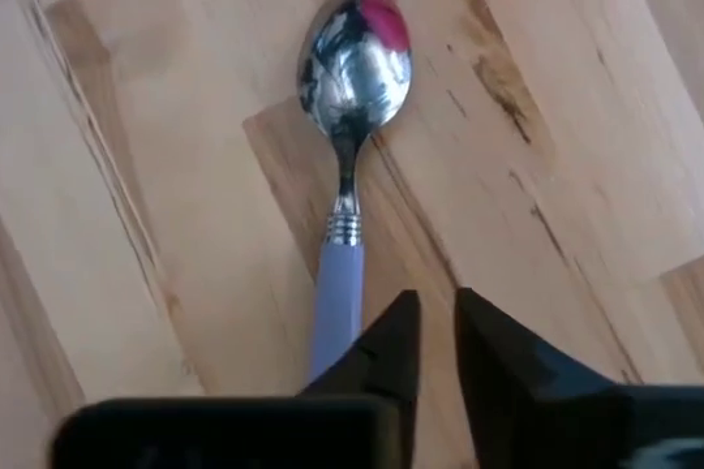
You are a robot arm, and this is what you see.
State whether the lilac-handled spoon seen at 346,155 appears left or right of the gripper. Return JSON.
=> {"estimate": "left"}
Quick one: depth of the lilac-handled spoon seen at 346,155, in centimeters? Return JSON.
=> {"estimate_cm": 12.2}
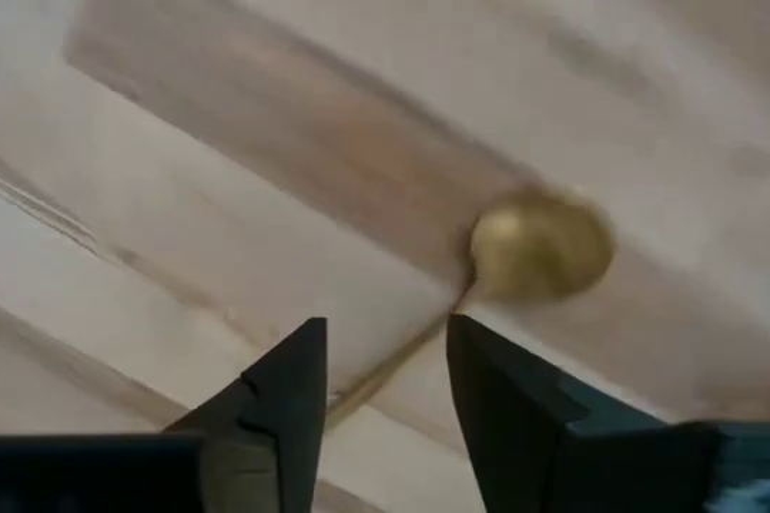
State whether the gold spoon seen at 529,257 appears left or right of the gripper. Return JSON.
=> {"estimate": "right"}
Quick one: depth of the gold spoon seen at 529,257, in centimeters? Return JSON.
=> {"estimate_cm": 14.9}
